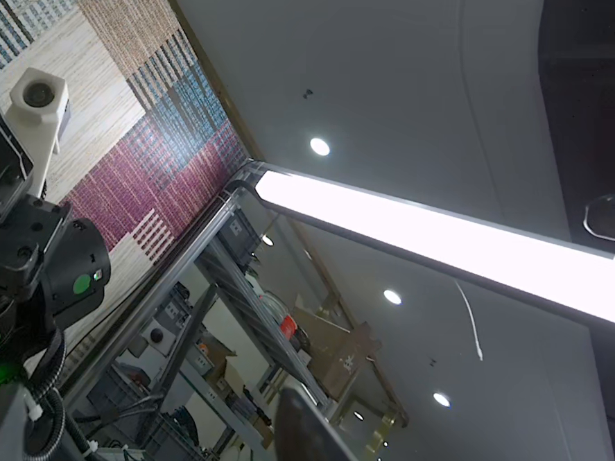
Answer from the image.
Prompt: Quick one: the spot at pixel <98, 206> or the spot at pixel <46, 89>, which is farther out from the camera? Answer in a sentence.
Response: The spot at pixel <98, 206>, it's more distant.

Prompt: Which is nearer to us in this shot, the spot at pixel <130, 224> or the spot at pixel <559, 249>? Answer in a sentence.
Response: The spot at pixel <559, 249> is nearer the lens.

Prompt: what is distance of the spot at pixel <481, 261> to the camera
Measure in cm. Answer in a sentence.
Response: It's 66.5cm away.

